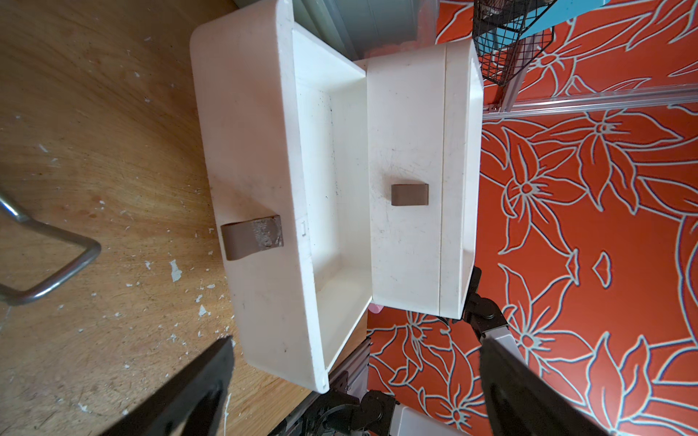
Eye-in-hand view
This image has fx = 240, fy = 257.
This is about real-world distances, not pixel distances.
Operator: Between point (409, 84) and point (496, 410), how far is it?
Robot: 235 mm.
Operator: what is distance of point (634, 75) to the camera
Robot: 607 mm.
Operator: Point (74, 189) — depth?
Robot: 165 mm.
